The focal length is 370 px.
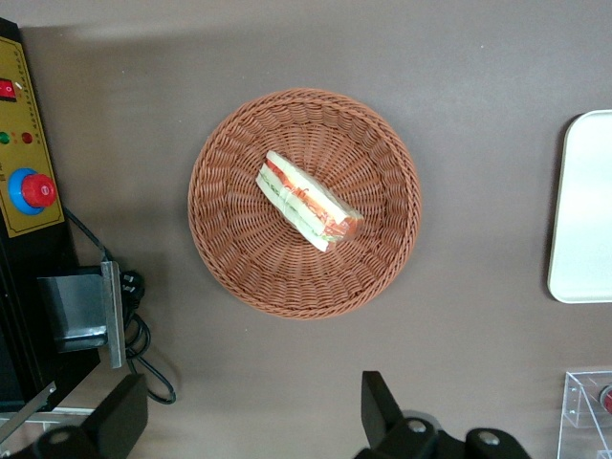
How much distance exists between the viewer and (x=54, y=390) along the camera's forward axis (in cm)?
48.0

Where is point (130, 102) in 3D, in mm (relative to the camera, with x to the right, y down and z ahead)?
(-240, -177, 497)

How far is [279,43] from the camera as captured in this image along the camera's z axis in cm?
47.3

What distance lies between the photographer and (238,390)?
59.6 centimetres

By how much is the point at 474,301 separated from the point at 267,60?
1.461 ft

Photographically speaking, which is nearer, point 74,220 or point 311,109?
point 311,109

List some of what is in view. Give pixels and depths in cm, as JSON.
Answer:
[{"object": "basket", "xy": [239, 258], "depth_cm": 52.1}, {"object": "sandwich", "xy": [306, 201], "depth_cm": 41.8}]

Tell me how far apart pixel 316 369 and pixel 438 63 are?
47.0cm

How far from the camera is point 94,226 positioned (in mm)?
540

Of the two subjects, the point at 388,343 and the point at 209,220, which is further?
the point at 388,343

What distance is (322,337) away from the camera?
0.567 metres

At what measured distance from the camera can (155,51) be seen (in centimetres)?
48.1

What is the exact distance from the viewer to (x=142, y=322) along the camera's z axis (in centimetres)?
56.6

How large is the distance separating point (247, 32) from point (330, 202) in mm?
254

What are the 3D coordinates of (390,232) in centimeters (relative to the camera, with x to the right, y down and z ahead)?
(10.9, -0.2, 49.4)

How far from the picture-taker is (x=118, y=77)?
490mm

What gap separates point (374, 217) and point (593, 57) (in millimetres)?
334

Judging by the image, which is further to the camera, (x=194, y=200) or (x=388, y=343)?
(x=388, y=343)
